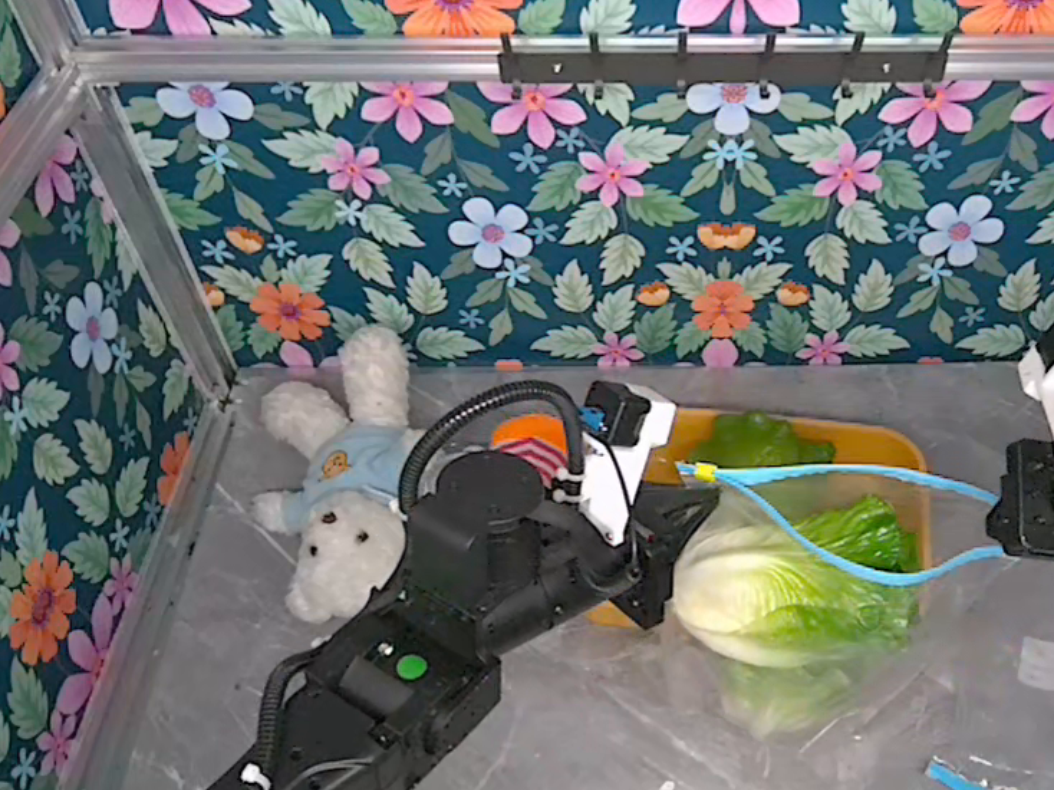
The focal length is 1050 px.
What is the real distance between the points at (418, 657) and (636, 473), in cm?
16.4
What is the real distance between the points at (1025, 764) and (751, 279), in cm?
57.2
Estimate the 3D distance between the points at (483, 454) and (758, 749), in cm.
48.3
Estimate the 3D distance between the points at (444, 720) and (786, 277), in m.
0.755
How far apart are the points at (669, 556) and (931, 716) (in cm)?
44.5
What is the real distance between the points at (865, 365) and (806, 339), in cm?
7.7
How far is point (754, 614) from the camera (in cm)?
73.0
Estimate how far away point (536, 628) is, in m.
0.613
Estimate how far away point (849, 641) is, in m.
0.695
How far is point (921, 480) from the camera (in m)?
0.703
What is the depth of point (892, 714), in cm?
96.1
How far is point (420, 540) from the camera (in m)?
0.538
